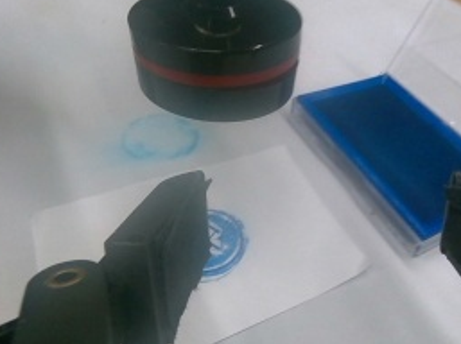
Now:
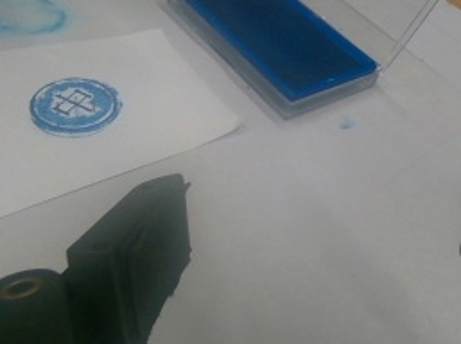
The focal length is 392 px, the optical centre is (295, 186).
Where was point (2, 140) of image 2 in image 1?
hidden
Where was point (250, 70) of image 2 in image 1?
[376, 197]
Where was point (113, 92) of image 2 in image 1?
[240, 225]
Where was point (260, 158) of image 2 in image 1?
[389, 309]
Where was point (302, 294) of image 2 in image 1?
out of view
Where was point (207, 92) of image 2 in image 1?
[330, 221]
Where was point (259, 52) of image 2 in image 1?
[385, 177]
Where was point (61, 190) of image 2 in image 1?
out of view
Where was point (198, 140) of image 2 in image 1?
[322, 285]
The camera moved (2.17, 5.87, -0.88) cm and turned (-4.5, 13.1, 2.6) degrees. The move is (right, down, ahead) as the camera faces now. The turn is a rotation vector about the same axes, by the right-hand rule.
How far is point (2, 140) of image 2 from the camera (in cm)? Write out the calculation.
In image 1: hidden, so can't triangulate
Depth by eye ~ 17.6 cm
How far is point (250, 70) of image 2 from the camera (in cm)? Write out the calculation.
In image 1: (376, 197)
Lens distortion: small
Without the rotation = (376, 197) rotated by (4.5, -13.1, -2.6) degrees = (285, 165)
Shift in y = 165 - 70 = 95 px
Pixels from centre = 165 - 186 = -21 px
Depth = (focal length * move down - pixels from centre * move ahead) / shift = (392 * 5.87 - (-21) * (-0.88)) / 95 = (2301.04 - 18.48) / 95 = 2282.56 / 95 = 24.0 cm
